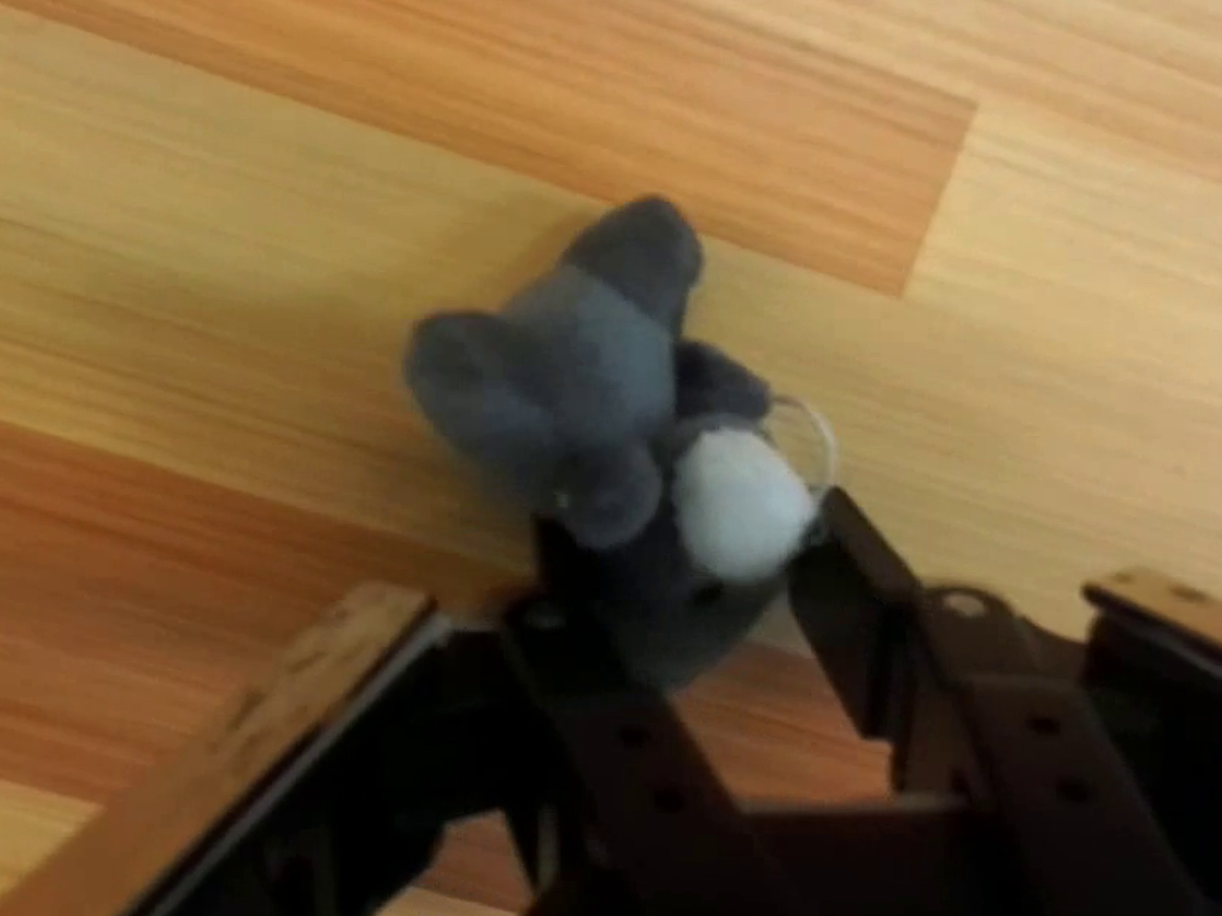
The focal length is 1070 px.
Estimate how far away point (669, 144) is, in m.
0.157
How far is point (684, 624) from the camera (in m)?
0.125
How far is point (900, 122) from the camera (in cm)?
15.7
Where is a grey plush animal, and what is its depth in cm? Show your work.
Position in the image: (546, 376)
Edge pixels: (535, 283), (660, 498)
Apparent size = sqrt((660 - 535)^2 + (498 - 283)^2) = 249 px
True size ≈ 3.2 cm
Depth = focal length * true size / apparent size = 1070 * 3.2 / 249 = 13.8 cm
